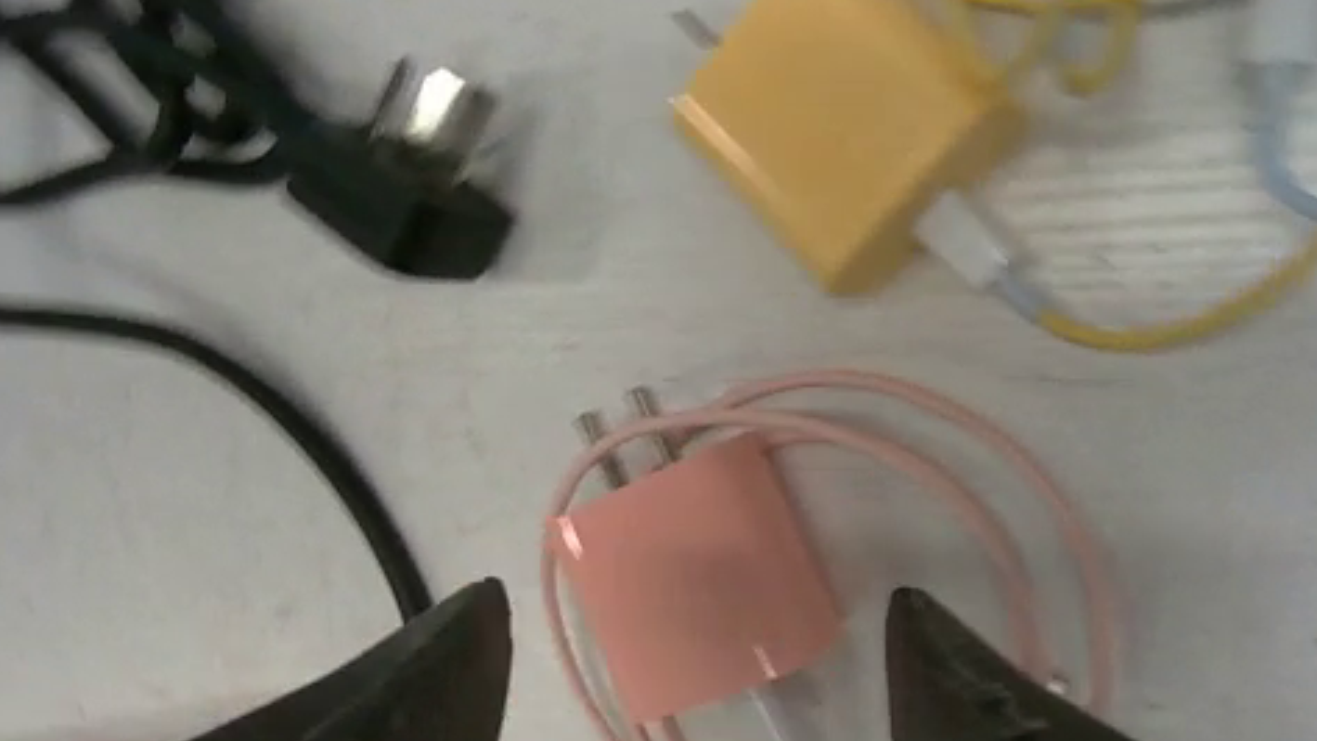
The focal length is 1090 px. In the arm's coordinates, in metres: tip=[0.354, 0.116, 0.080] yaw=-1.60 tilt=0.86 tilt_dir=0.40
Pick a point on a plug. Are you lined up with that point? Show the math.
Plug: pixel (836, 110)
Where the gripper would land, going straight down: (859, 537)
Error right in the image: about 0.005 m (as if seen from straight overhead; perspective puts the point's pixel left of the landing spot)
Error up in the image: about 0.073 m
Image right, in the arm's axes = (cos(yaw), sin(yaw)) = (cos(-1.60), sin(-1.60)) = (-0.029, -1.000)
Image up, in the arm's axes = (-sin(yaw), cos(yaw)) = (1.000, -0.029)
Move = error right * image right + error up * image up = 0.005 * (-0.029, -1.000) + 0.073 * (1.000, -0.029) = (0.073, -0.007) m
Goal = tip + move = (0.354, 0.116) + (0.073, -0.007) = (0.427, 0.109) m
Distance to move = sqrt(0.073^2 + (-0.007)^2) = 0.073 m
Lined up (within 0.02 m)? 0.073 >= 0.02, so no
